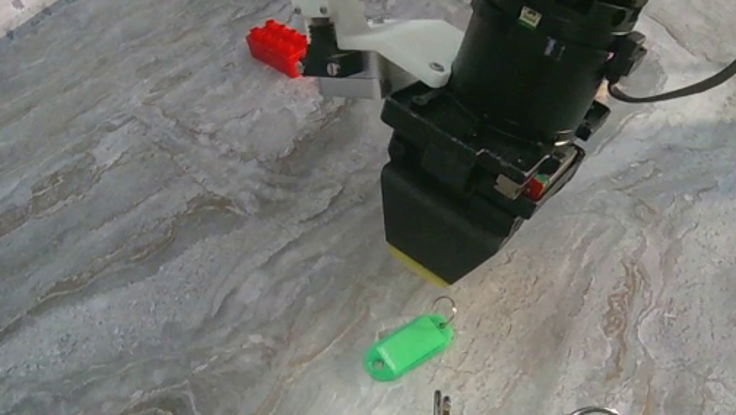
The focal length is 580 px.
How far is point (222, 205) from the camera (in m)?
0.384
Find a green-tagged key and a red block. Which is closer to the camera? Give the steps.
Green-tagged key: at (414, 344), depth ≈ 29.3 cm
Red block: at (275, 44), depth ≈ 47.8 cm
Compare the depths: 29.3 < 47.8
Closer: green-tagged key
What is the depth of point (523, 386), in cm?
27.8
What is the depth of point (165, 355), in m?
0.308
